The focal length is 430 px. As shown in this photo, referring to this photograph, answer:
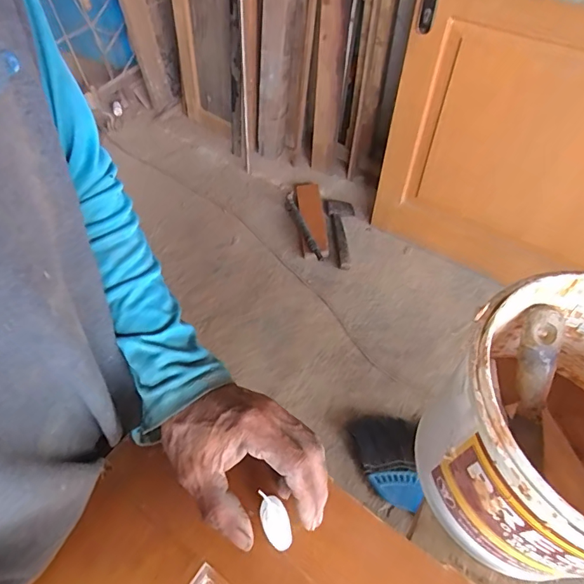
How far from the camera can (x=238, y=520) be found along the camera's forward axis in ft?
1.057

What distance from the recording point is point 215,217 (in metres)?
1.728

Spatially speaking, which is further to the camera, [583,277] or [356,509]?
[356,509]

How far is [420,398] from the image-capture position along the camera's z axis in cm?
126.8

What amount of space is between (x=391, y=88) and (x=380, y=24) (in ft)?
0.646

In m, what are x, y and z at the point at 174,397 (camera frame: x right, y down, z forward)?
(-0.094, 0.084, 0.361)

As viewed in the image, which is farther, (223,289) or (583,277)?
(223,289)

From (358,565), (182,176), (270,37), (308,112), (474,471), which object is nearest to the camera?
(474,471)

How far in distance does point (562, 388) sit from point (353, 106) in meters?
1.448

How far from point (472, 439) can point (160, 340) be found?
0.819 ft

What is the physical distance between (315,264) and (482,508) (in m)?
1.271

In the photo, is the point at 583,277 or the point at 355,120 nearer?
the point at 583,277

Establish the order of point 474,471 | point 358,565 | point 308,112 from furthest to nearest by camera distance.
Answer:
point 308,112 → point 358,565 → point 474,471

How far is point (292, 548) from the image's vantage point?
1.153 ft

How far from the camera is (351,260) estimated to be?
1.599 meters

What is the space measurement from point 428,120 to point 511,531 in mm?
1198

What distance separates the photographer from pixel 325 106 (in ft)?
5.240

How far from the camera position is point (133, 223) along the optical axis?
0.406m

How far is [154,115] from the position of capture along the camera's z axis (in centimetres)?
206.7

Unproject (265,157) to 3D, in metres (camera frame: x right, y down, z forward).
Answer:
(-0.111, -0.576, 1.822)

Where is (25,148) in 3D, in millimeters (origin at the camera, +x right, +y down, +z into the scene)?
(-154, -84, 255)

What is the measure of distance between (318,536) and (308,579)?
29 mm

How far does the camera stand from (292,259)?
5.157 ft
